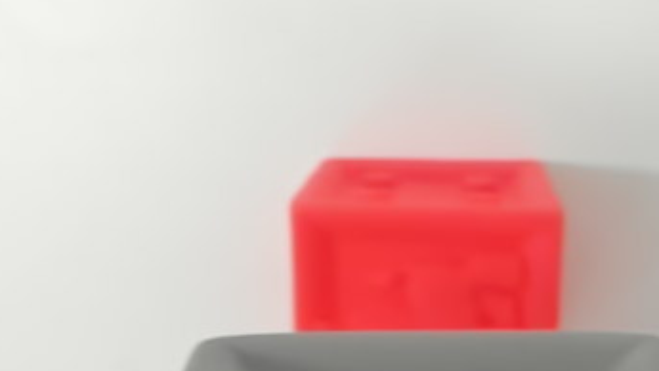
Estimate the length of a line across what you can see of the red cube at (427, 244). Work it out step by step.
Real size ≈ 5.2 cm
Edges: (295, 244), (560, 244)
Size in the image = 560 − 295 = 265 px
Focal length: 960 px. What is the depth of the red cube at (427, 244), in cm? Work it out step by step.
Depth = focal length × real size ÷ size in the image = 960 × 5.2 ÷ 265 = 18.8 cm
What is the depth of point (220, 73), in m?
0.231
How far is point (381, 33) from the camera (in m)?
0.227
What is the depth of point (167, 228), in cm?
24.1
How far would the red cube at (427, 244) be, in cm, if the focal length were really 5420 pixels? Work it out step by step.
Depth = focal length × real size ÷ size in the image = 5420 × 5.2 ÷ 265 = 106.4 cm
